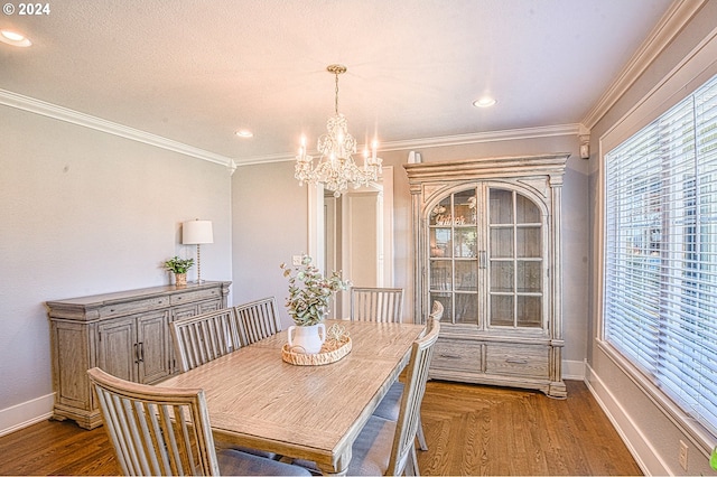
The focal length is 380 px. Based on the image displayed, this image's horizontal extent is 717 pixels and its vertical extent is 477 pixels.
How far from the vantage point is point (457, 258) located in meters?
3.69

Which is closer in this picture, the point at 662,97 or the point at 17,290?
the point at 662,97

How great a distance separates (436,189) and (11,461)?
12.3 ft

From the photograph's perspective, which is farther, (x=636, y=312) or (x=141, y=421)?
(x=636, y=312)

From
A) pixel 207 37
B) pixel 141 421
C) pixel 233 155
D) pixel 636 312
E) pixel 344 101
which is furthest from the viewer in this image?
pixel 233 155

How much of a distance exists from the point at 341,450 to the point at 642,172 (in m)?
2.48

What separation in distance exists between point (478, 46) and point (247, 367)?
7.01 ft

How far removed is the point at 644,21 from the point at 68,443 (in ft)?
14.1

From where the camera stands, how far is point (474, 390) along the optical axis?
3449 mm

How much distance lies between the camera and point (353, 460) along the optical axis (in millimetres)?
1595

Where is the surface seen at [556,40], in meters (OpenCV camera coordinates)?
(1.07, -1.07, 2.03)

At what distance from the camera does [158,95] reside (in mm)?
2785

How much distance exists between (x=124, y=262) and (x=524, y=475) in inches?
145

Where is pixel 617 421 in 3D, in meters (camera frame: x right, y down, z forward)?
(1.84, 1.30, 2.67)

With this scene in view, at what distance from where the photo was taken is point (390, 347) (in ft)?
7.32

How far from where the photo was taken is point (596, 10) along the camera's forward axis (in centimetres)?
176

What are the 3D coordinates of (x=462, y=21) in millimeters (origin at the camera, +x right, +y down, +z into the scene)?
(511, -1070, 1852)

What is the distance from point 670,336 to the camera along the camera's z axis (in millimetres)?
2016

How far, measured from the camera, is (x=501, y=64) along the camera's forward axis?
2.30 meters

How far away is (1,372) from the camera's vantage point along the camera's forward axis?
273cm

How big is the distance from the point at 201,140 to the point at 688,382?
4.34m

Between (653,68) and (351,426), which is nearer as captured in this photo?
(351,426)

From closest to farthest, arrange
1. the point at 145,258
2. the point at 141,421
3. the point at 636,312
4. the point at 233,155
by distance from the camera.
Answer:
the point at 141,421 < the point at 636,312 < the point at 145,258 < the point at 233,155
